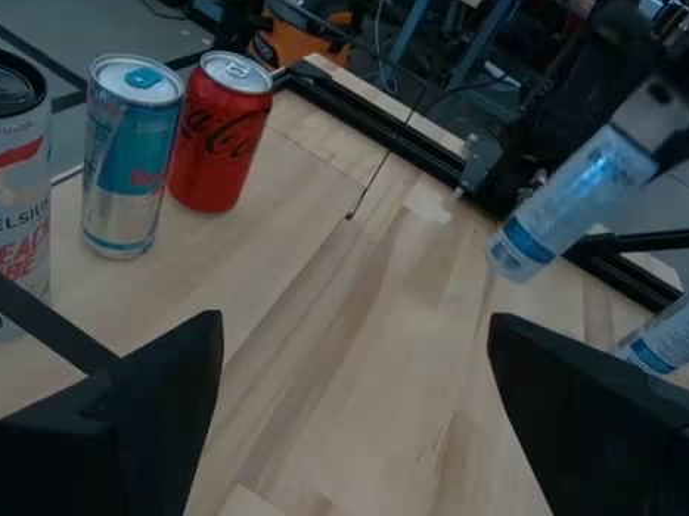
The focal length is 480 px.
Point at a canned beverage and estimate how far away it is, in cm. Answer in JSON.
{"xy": [223, 123], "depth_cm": 34.8}
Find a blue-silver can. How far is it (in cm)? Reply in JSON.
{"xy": [134, 90], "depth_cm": 27.0}
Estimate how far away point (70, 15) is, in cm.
231.6
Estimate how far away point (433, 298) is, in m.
0.53
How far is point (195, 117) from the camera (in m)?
0.35
